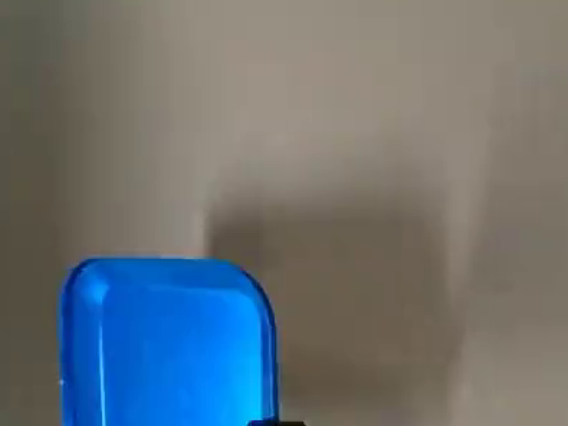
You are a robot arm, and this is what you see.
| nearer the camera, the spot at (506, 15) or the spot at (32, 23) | spot at (506, 15) |
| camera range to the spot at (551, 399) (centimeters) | 20.0 |
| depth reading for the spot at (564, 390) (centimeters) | 19.8 |
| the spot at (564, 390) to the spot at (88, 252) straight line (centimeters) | 21.2 |
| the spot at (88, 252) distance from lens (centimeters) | 26.4 |
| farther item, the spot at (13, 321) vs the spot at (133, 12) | spot at (13, 321) |
